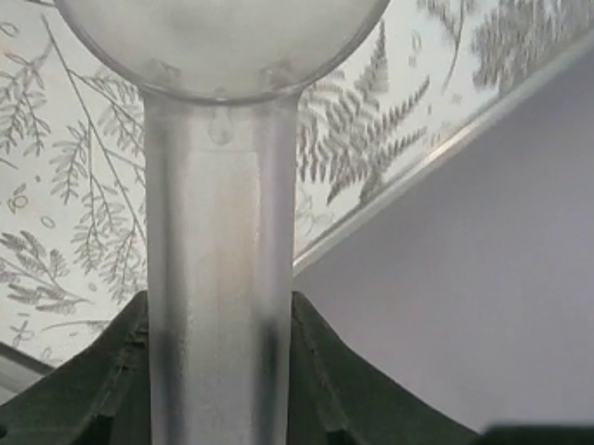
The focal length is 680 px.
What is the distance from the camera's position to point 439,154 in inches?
14.26

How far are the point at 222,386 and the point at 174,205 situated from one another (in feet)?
0.108

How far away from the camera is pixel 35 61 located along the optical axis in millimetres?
251

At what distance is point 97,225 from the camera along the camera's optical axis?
1.012 feet

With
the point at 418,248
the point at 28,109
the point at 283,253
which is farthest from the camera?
the point at 418,248

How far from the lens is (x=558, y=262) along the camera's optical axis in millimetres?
340

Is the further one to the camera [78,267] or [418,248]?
[418,248]

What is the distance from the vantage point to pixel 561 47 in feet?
1.135

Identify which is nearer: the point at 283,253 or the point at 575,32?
the point at 283,253

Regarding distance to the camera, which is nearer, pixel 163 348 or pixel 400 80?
pixel 163 348

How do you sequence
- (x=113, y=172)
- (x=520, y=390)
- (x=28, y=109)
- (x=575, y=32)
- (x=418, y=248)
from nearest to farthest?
(x=28, y=109), (x=113, y=172), (x=520, y=390), (x=575, y=32), (x=418, y=248)

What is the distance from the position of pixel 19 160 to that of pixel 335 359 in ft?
0.701

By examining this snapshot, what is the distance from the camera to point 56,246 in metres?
0.307

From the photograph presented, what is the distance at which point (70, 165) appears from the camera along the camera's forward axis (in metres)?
0.284

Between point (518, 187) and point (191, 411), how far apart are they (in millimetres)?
294

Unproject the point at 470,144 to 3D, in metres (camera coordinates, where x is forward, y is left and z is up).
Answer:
(0.367, -0.090, 0.041)

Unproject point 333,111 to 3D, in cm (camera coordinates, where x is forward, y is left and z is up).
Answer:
(31.8, -1.6, 5.1)

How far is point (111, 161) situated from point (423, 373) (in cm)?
18.5

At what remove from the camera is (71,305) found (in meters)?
0.333

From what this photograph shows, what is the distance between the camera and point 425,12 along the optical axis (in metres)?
0.303

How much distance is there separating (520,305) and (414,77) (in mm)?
121

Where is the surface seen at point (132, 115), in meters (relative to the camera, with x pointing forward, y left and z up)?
(0.280, 0.069, 0.045)

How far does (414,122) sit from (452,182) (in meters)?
0.058
